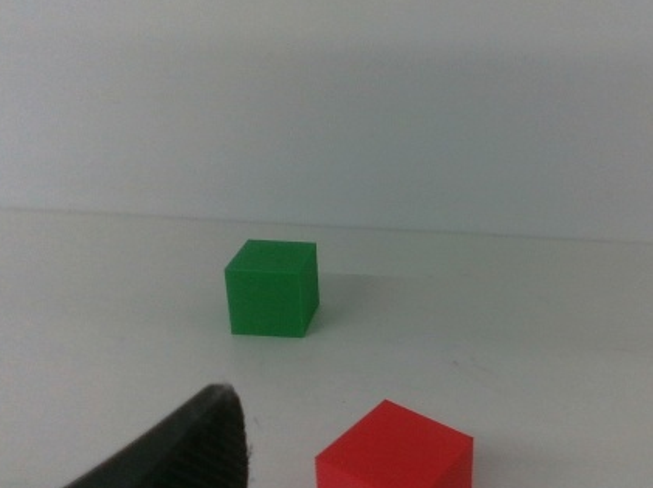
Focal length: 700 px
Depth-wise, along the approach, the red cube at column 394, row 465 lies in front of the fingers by 13 cm.
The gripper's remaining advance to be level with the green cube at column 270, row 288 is 32 cm.
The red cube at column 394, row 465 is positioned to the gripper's left.
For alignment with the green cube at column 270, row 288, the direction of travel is left.
